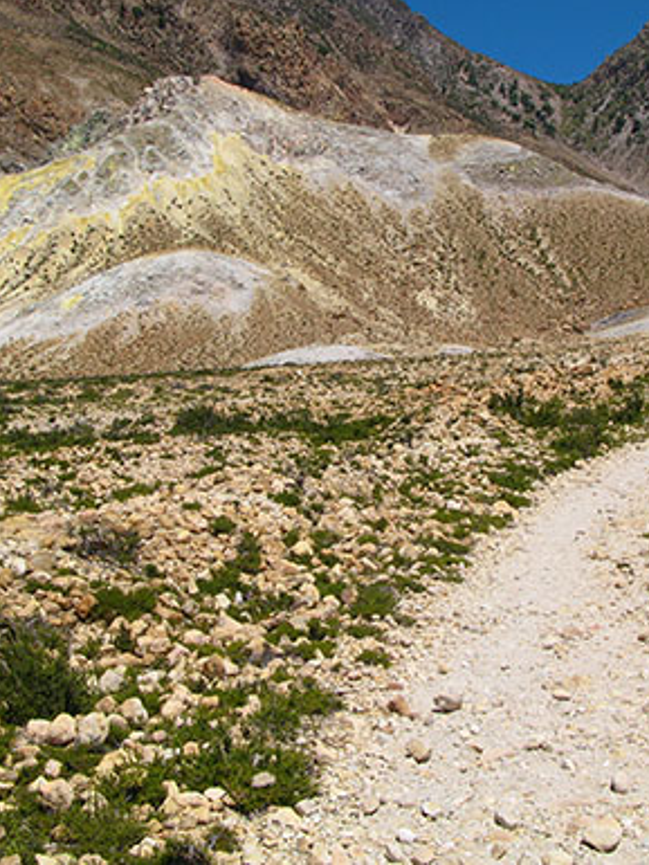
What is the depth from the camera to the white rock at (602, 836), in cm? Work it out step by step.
Edge pixels: (580, 833), (623, 833)
Actual span across the line of sight: about 34.8 cm
Span in pixels = 623 - 580 = 43 px
Focal length: about 830 px
Depth = focal length * actual span / span in pixels = 830 * 34.8 / 43 = 671.7 cm
